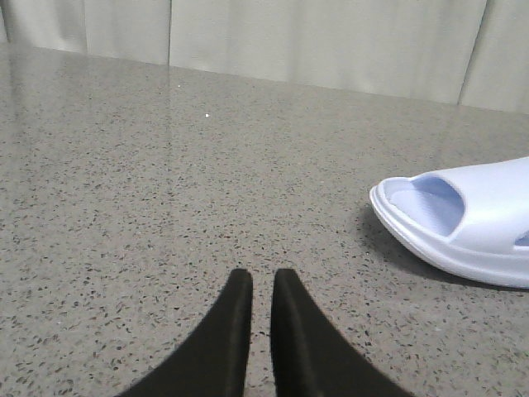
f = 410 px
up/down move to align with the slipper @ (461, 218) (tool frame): down: 3.5 cm
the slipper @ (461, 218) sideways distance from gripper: right: 12.0 cm
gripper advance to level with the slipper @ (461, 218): 12.4 cm
